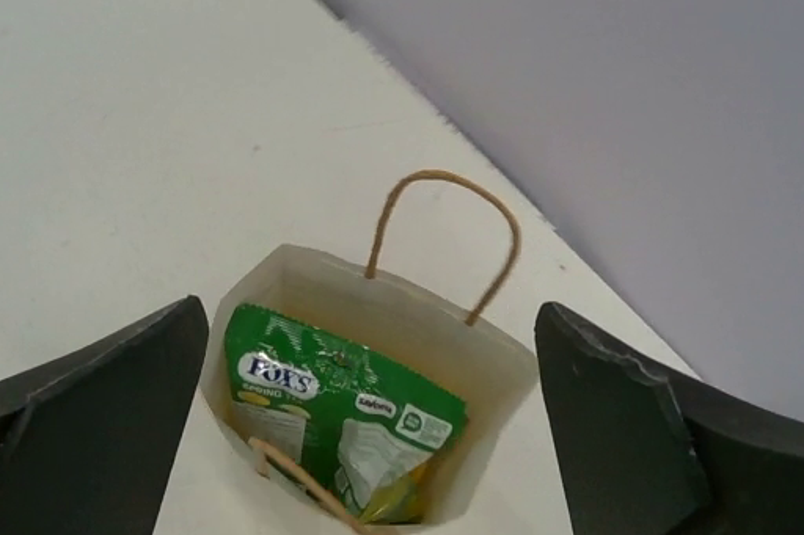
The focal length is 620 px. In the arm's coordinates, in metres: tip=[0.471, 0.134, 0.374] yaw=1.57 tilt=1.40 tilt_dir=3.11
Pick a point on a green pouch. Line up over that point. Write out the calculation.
Green pouch: pixel (358, 419)
Spot straight below the gripper: (311, 469)
Error right in the picture ~ 0.020 m
Error up in the picture ~ 0.019 m
Picture right, in the arm's axes = (cos(yaw), sin(yaw)) = (cos(1.57), sin(1.57)) = (0.001, 1.000)
Picture up, in the arm's axes = (-sin(yaw), cos(yaw)) = (-1.000, 0.001)
Move = error right * picture right + error up * picture up = 0.020 * (0.001, 1.000) + 0.019 * (-1.000, 0.001) = (-0.019, 0.020) m
New position = tip + move = (0.471, 0.134) + (-0.019, 0.020) = (0.452, 0.154) m
Distance to move = sqrt((-0.019)**2 + 0.020**2) = 0.028 m
Already lined up (within 0.02 m)? 0.028 >= 0.02, so no
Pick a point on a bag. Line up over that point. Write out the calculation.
Bag: pixel (372, 308)
Spot straight below the gripper: (311, 469)
Error right in the picture ~ 0.024 m
Error up in the picture ~ 0.074 m
Picture right, in the arm's axes = (cos(yaw), sin(yaw)) = (cos(1.57), sin(1.57)) = (0.001, 1.000)
Picture up, in the arm's axes = (-sin(yaw), cos(yaw)) = (-1.000, 0.001)
Move = error right * picture right + error up * picture up = 0.024 * (0.001, 1.000) + 0.074 * (-1.000, 0.001) = (-0.074, 0.024) m
New position = tip + move = (0.471, 0.134) + (-0.074, 0.024) = (0.397, 0.158) m
Distance to move = sqrt((-0.074)**2 + 0.024**2) = 0.078 m
Already lined up (within 0.02 m)? 0.078 >= 0.02, so no
